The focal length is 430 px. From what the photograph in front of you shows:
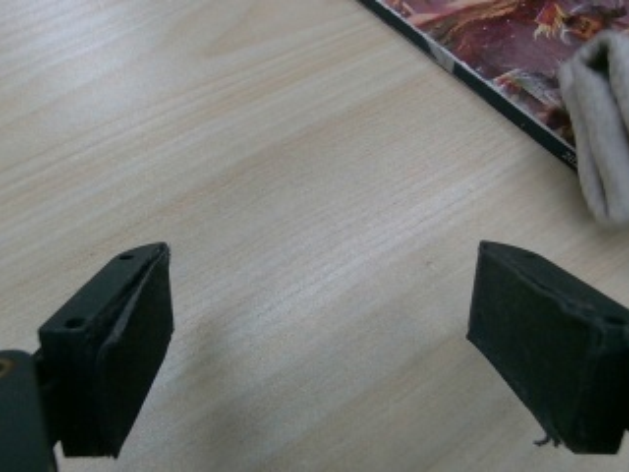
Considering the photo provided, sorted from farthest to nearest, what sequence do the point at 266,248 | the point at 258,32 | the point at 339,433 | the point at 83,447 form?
the point at 258,32
the point at 266,248
the point at 339,433
the point at 83,447

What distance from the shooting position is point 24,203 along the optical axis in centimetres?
13.0

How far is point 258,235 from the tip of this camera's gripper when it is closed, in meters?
0.027

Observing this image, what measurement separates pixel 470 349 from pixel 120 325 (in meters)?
0.091

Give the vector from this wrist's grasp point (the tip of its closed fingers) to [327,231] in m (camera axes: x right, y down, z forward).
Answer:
(0.000, -0.008, 0.018)

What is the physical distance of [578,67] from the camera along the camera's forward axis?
0.130m

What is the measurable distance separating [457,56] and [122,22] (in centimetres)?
13.3

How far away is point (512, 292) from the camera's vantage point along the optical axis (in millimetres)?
81

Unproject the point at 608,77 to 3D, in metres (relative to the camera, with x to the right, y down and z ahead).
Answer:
(0.083, -0.045, 0.125)

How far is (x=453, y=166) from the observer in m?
0.143

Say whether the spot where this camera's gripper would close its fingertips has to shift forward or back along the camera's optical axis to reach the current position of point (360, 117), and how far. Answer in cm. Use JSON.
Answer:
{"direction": "forward", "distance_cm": 3.8}

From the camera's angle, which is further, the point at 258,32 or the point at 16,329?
the point at 258,32

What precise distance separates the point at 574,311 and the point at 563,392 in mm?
14

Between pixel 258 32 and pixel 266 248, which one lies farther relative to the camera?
pixel 258 32

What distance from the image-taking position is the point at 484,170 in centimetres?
14.3

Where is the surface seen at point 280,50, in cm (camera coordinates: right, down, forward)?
(-1.4, -7.2, 16.4)

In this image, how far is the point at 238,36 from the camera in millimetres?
167

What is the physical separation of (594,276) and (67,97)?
0.606 ft

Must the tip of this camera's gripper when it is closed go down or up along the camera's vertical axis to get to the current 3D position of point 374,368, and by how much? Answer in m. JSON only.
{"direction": "down", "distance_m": 0.029}

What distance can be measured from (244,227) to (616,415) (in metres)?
0.097

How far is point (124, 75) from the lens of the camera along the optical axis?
0.156 m

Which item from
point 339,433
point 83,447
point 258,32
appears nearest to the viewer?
point 83,447

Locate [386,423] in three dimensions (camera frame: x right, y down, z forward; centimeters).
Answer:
(1.8, 4.7, 10.8)

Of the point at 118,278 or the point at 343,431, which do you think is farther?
the point at 343,431

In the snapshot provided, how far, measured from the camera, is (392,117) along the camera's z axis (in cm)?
15.2

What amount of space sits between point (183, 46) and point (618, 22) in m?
0.166

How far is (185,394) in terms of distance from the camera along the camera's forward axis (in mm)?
109
